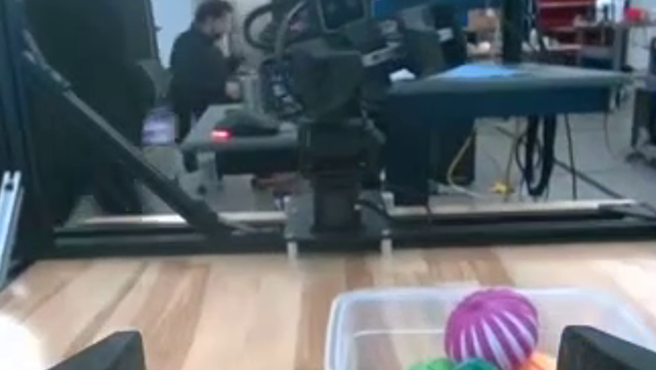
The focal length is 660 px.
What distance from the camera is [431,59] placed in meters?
0.577

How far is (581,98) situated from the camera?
1.194 metres

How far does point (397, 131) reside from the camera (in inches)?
44.95

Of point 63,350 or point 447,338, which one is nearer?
point 447,338

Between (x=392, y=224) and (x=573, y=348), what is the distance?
69.3 cm

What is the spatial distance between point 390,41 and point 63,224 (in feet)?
1.565

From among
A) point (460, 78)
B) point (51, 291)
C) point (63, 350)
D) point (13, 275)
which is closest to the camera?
point (63, 350)

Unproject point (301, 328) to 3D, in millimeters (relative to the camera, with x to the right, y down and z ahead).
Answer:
(-23, 125, 568)

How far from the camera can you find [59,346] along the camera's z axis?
0.544 m

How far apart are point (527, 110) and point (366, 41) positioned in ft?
2.198

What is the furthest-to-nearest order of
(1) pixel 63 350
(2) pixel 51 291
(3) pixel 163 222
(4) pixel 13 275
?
(3) pixel 163 222 → (4) pixel 13 275 → (2) pixel 51 291 → (1) pixel 63 350

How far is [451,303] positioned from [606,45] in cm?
476.8

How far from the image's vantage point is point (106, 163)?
85.3cm

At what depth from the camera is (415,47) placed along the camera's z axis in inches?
22.80

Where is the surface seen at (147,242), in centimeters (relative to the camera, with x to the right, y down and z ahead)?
(-21.3, 6.8, 76.6)

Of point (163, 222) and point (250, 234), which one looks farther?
point (163, 222)

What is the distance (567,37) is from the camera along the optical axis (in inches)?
186.35

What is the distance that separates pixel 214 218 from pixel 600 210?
465mm

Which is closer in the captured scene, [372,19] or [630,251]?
[372,19]

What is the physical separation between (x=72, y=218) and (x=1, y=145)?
0.134 metres

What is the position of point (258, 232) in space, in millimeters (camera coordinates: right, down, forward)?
(-80, 56, 759)

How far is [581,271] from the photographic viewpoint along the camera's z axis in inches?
26.80

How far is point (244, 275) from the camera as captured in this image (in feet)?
2.280
